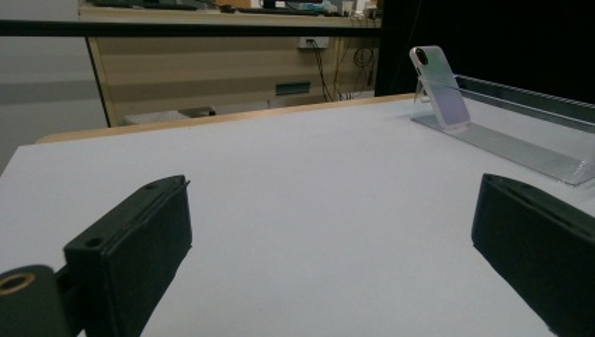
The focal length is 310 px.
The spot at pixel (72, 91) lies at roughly 119 centimeters from the camera.
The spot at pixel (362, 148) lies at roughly 42 centimeters from the camera.
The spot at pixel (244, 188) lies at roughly 31 centimeters from the camera.
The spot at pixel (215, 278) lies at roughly 21 centimeters from the camera.
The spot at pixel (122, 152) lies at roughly 37 centimeters from the camera.
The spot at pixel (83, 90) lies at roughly 121 centimeters from the camera.
